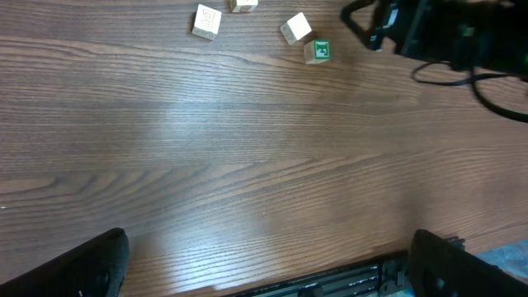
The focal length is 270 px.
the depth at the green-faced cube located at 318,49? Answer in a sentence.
From where the picture was taken, the green-faced cube located at 318,49 is about 40.2 cm away.
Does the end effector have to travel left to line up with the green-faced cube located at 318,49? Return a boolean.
False
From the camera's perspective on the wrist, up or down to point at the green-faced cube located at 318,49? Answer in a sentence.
In the wrist camera image, pointing straight at the green-faced cube located at 318,49 requires the gripper to move up.
